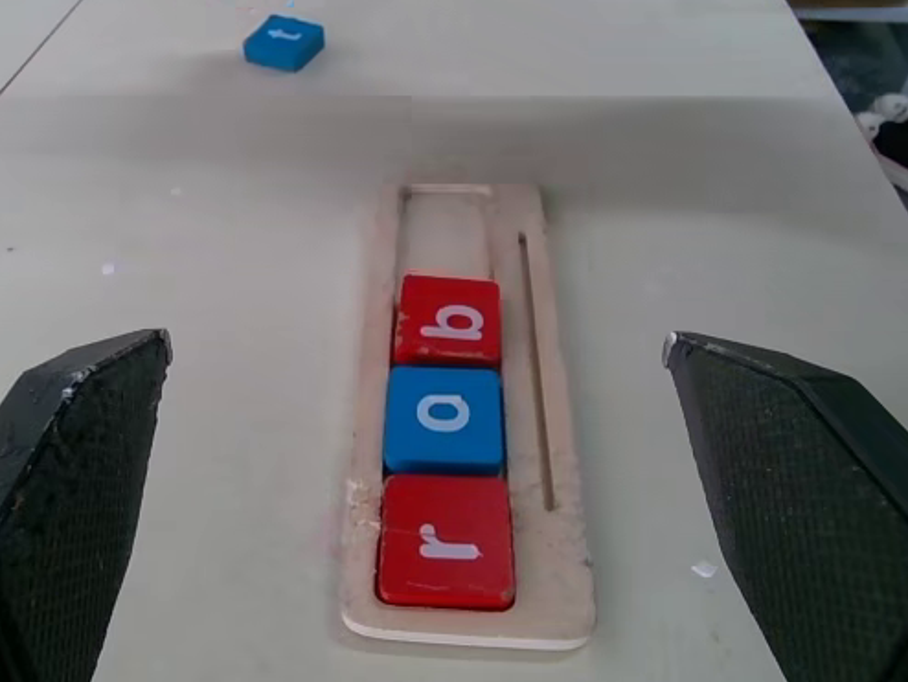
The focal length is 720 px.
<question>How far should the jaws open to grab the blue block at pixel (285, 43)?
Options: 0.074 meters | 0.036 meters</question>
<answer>0.036 meters</answer>
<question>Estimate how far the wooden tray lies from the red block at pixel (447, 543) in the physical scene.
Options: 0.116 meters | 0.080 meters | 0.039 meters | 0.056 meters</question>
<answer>0.039 meters</answer>
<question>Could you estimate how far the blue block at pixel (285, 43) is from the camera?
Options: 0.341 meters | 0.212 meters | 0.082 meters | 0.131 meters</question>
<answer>0.341 meters</answer>
